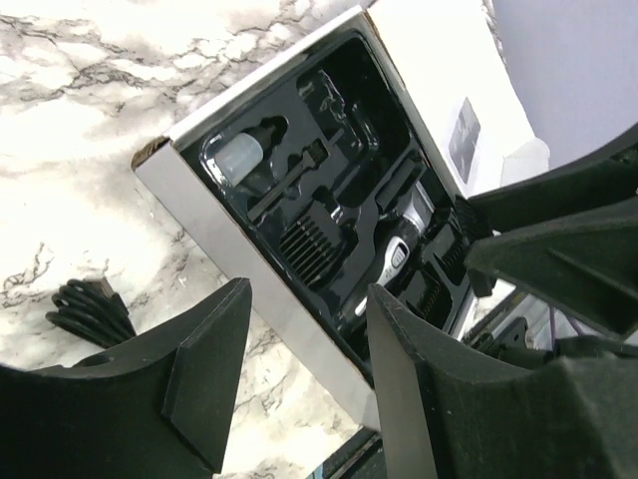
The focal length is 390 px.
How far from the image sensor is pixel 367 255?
0.959ft

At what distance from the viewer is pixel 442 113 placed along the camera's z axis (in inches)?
15.30

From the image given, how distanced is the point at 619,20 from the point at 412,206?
49.2cm

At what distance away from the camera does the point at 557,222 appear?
0.594 feet

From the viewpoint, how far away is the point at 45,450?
0.05 meters

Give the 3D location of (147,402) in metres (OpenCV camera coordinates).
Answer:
(-0.030, 0.027, 0.066)

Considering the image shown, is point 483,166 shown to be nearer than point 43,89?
No

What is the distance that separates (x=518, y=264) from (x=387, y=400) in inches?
4.76

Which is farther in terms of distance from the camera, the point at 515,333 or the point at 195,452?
the point at 515,333

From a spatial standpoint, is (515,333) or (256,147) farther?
(515,333)

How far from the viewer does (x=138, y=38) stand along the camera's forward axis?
0.25 m

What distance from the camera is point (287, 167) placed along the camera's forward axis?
0.821ft

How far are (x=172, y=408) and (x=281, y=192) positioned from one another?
0.18 metres

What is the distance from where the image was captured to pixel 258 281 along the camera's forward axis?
0.24m

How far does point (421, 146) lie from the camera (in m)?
0.35

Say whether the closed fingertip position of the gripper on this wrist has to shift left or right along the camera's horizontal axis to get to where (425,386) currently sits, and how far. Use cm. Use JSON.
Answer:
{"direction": "right", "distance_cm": 2.4}

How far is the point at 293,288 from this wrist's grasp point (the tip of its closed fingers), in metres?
0.09

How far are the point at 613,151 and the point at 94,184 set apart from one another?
28.7 centimetres

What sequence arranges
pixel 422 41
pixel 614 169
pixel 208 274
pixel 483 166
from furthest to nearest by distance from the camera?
pixel 483 166, pixel 422 41, pixel 208 274, pixel 614 169

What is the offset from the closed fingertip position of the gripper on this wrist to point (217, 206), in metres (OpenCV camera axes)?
(-0.050, -0.039, 0.061)

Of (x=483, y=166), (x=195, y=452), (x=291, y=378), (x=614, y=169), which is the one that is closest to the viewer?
(x=195, y=452)

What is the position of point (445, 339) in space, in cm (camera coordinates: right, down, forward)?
(2.8, 2.2, 9.0)

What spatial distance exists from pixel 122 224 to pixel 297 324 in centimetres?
12.5

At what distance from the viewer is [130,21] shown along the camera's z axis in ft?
0.81

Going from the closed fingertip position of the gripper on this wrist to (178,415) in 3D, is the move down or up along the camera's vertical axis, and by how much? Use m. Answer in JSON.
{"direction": "down", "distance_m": 0.017}

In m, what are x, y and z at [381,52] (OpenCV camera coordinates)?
(0.049, -0.156, 0.316)

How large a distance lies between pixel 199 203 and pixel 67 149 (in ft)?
0.26
